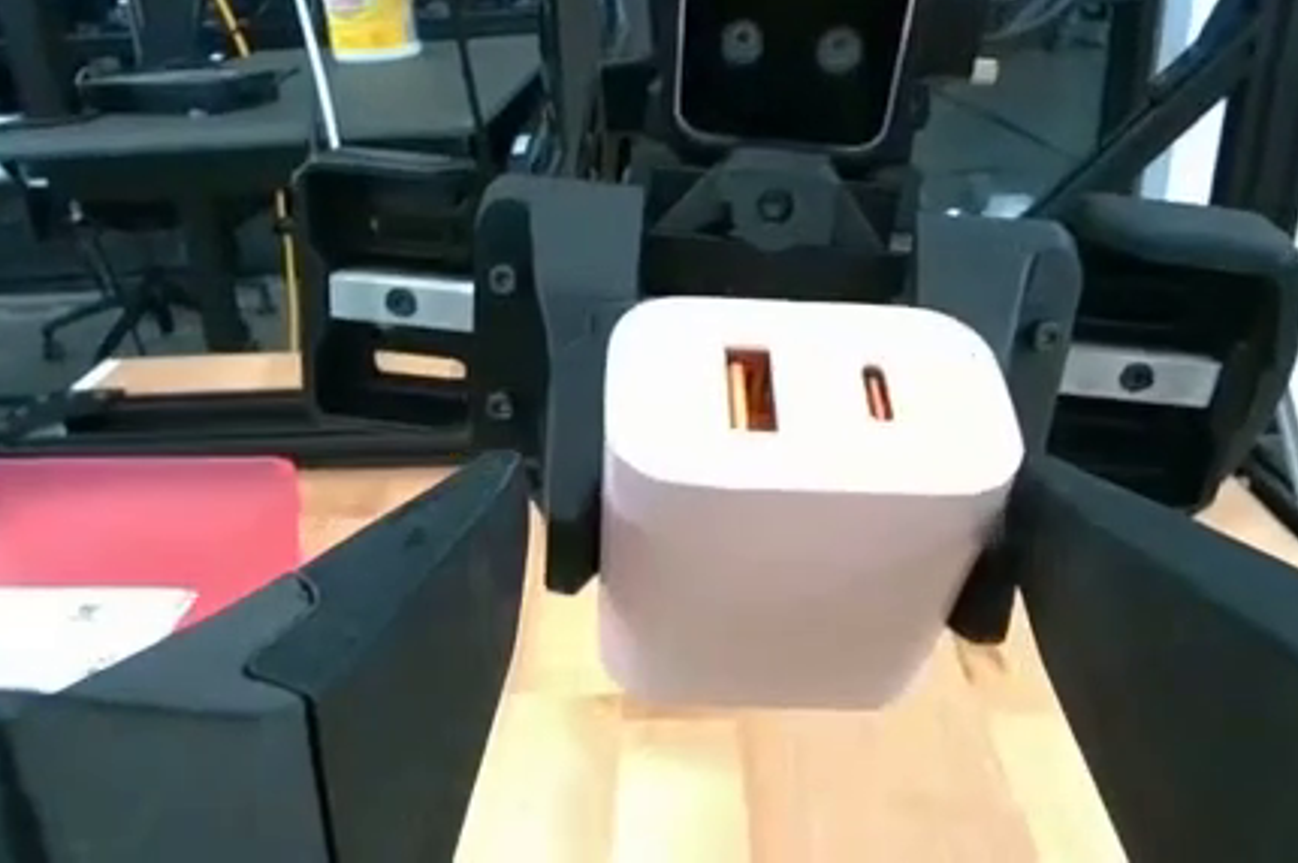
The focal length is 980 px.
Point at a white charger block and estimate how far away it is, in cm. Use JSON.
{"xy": [813, 451], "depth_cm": 9.6}
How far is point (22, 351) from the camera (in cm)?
288.1
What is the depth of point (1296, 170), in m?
0.49
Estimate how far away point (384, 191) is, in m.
0.19
